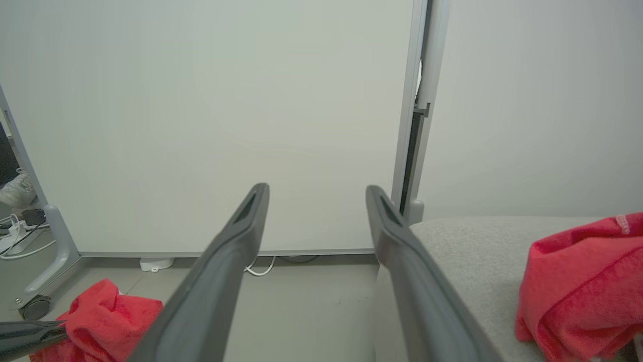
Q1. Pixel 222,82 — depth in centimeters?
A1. Roughly 55.1 centimeters.

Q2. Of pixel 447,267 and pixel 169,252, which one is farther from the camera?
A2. Pixel 169,252.

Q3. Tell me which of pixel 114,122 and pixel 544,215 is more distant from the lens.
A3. Pixel 544,215.

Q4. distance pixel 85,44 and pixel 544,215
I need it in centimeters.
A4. Roughly 126.8 centimeters.

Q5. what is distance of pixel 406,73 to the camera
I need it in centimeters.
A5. Roughly 55.4 centimeters.

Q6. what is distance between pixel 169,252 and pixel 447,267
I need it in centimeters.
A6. Roughly 76.4 centimeters.

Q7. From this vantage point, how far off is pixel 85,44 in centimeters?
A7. Roughly 51.1 centimeters.

